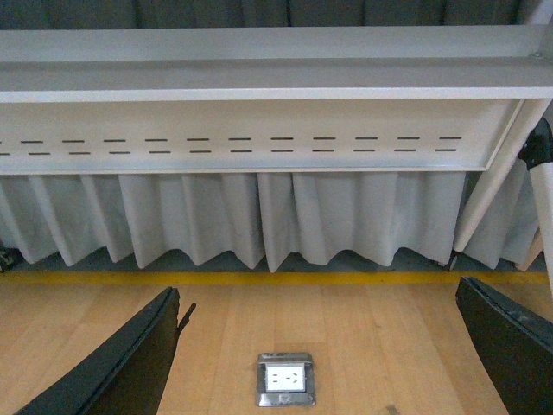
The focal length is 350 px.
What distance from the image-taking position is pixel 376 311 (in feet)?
2.803

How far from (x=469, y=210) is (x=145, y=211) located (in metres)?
0.823

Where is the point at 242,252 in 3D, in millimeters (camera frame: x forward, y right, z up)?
(938, -94, -112)

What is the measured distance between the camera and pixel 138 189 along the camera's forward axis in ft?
2.789

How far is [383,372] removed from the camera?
714mm

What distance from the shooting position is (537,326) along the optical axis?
0.246 feet

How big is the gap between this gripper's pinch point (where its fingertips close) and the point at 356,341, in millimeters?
755

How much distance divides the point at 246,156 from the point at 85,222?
0.520 m

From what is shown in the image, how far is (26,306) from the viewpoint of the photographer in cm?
88.6

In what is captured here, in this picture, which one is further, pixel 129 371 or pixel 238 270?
pixel 238 270

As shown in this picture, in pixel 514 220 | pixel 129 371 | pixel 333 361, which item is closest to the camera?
pixel 129 371

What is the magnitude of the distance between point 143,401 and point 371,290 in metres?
0.900

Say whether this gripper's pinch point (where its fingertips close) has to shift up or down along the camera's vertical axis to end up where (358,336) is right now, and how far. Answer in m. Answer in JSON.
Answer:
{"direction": "down", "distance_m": 0.268}

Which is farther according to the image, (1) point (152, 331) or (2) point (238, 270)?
(2) point (238, 270)

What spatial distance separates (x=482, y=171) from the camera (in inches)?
31.58

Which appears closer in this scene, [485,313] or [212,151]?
[485,313]

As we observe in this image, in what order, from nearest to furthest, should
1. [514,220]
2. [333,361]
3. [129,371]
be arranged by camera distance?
[129,371], [333,361], [514,220]

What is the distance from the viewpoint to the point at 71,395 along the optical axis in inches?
2.45

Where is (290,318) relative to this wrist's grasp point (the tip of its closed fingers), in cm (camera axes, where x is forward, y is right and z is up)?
(74.1, 2.6, -23.9)

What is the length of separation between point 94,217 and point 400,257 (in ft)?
2.845

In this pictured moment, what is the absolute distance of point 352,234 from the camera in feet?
3.123

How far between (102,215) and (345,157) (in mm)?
628

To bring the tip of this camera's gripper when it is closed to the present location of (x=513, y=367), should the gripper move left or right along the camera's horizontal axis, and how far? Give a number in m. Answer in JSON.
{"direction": "right", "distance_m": 0.047}

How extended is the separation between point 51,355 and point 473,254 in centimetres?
109.8

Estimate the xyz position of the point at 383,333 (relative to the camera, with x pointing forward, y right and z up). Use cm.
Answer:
(80.0, 24.8, -28.4)

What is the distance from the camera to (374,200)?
874 mm

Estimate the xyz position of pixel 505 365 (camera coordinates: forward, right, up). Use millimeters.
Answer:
(81, 54, -37)
